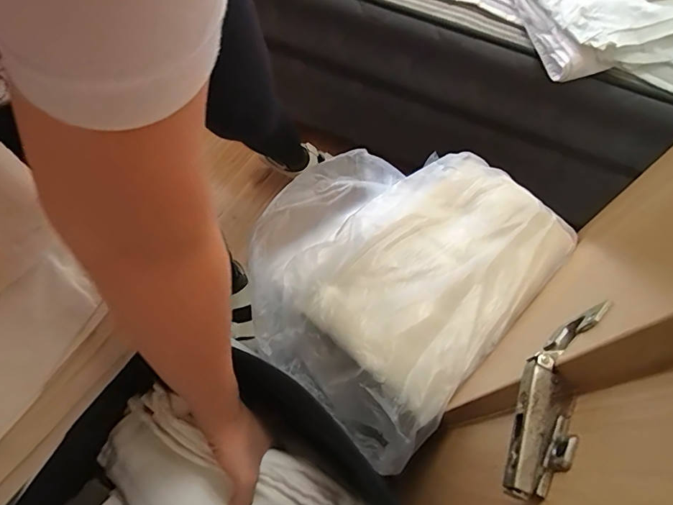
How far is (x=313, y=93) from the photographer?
3.476 ft

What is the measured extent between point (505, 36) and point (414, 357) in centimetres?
64.7

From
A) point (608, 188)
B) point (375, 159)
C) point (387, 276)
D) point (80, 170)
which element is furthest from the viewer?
point (608, 188)

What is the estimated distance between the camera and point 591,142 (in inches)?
34.68

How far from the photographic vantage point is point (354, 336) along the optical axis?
486mm

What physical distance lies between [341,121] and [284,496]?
852mm

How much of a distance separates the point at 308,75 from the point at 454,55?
343 mm

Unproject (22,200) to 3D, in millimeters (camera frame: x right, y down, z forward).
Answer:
(-191, -32, 274)

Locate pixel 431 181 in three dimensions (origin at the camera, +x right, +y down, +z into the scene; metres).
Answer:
(0.126, -0.095, 0.593)

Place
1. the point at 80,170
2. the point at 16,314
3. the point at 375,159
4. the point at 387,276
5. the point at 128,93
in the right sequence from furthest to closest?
the point at 375,159, the point at 387,276, the point at 16,314, the point at 80,170, the point at 128,93

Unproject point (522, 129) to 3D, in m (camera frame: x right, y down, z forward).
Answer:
(0.384, -0.255, 0.913)

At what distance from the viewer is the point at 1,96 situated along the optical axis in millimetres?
265

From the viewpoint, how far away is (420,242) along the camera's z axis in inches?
21.99

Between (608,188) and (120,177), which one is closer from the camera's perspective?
(120,177)

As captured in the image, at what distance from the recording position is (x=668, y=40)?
2.409ft

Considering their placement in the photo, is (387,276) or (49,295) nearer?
(49,295)

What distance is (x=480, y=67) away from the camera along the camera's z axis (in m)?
0.853

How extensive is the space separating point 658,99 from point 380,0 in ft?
1.751

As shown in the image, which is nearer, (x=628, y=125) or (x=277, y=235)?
(x=277, y=235)

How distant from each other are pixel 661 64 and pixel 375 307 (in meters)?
0.672

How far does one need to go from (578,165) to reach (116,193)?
0.949 metres

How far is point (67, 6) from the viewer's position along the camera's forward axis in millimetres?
136

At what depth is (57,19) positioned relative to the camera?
5.50 inches
